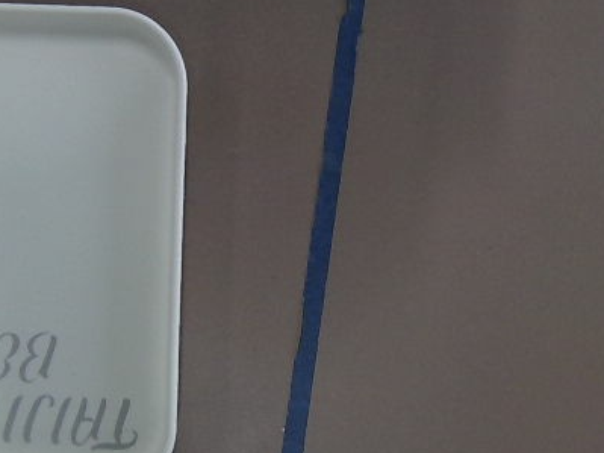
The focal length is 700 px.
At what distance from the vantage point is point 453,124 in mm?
331

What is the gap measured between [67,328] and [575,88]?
26.3 centimetres

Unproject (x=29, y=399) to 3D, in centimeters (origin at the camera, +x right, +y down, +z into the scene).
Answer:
(-13.0, 8.2, 32.7)

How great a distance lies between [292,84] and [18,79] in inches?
4.95

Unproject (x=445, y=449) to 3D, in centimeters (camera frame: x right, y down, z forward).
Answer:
(6.9, 10.8, 34.5)

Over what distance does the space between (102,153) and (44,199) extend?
3.4 cm

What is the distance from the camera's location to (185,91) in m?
0.32

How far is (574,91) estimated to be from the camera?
333mm

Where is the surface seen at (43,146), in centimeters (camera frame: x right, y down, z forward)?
(-12.0, -3.7, 31.7)

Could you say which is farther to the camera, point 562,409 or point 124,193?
point 562,409

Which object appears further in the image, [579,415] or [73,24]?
[579,415]

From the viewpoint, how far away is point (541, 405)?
1.136ft

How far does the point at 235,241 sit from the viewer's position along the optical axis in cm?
32.8

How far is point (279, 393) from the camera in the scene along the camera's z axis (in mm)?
336

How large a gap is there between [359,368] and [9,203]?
182 mm

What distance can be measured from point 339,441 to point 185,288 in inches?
4.14

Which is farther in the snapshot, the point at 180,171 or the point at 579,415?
the point at 579,415

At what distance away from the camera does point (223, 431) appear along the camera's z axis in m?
0.34

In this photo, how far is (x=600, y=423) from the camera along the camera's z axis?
1.145ft

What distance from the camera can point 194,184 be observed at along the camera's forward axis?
0.32 m

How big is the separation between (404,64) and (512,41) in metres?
0.05
